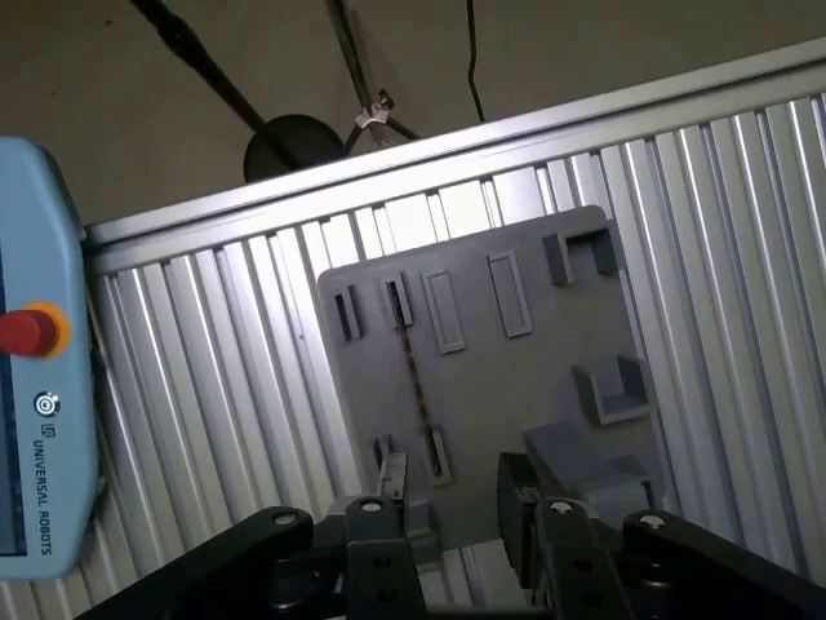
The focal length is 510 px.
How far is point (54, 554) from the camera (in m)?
0.34
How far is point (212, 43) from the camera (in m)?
1.12
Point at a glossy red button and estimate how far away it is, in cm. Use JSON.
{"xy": [27, 330], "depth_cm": 30.9}
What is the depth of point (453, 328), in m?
0.35
